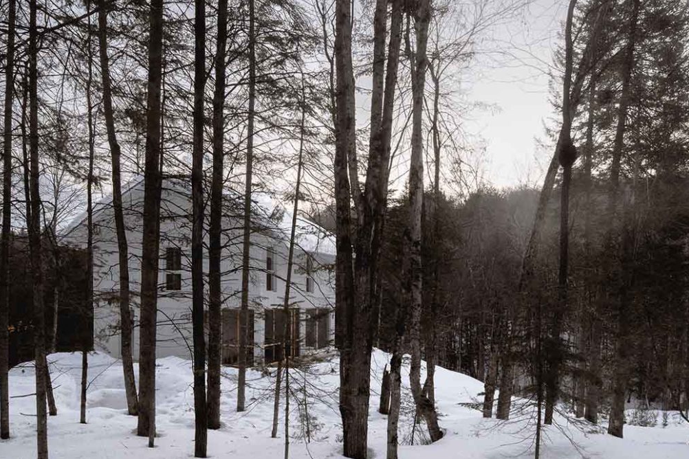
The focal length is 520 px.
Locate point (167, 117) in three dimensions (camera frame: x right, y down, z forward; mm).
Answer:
(-3739, -2359, 11138)

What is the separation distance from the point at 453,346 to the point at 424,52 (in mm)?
27842

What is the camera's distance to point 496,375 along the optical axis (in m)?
16.1

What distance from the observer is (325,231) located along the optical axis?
540 inches

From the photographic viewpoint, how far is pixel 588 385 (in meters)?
10.7

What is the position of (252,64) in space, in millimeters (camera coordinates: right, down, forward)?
(-1797, -3237, 10322)

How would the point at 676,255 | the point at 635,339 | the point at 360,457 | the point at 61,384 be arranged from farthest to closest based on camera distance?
1. the point at 676,255
2. the point at 61,384
3. the point at 635,339
4. the point at 360,457

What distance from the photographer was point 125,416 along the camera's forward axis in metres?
12.7

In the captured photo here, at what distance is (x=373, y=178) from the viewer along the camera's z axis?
8940 mm

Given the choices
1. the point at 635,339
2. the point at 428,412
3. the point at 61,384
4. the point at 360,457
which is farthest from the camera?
the point at 61,384

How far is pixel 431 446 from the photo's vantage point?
988 centimetres

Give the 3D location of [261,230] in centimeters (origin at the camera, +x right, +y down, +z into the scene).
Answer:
(-163, 2, 1032)

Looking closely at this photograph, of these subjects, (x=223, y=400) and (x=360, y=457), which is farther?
(x=223, y=400)

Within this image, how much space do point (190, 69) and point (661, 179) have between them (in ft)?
50.6

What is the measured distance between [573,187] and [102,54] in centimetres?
1405

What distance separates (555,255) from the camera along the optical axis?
25.4 meters

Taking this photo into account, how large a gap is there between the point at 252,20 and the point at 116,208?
14.3 feet

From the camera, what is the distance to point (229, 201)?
9.95 metres

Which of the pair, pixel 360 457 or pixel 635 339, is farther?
pixel 635 339

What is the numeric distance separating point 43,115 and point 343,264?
5.56 metres

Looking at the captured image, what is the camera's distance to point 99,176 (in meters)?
12.3

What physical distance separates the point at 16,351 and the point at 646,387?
1184 inches

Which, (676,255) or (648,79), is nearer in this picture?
(648,79)
